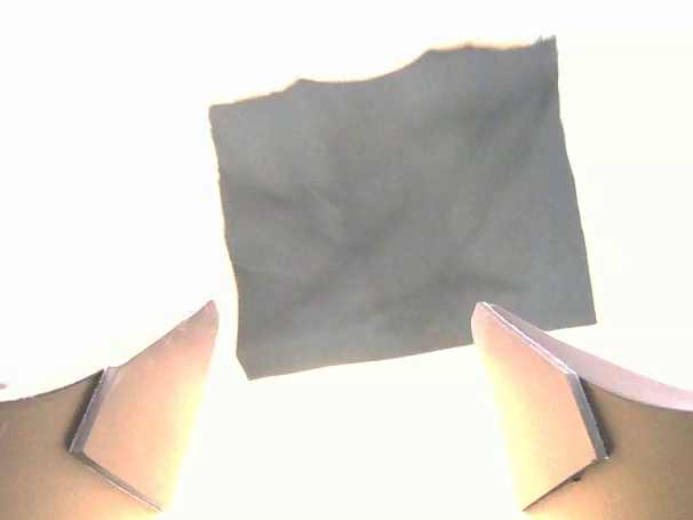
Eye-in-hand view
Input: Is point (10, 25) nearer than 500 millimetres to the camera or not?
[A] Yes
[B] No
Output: A
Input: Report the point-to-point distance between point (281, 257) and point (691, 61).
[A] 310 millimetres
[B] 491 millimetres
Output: A
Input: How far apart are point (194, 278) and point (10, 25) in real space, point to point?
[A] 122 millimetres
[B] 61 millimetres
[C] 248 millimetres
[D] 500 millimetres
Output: C
